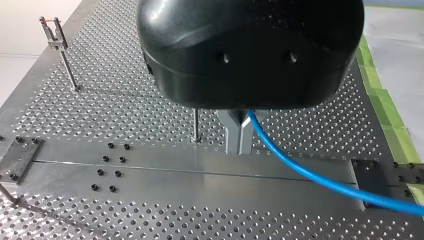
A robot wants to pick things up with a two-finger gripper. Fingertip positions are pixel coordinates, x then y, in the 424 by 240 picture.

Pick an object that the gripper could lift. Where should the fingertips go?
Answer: [[40, 39], [69, 33]]

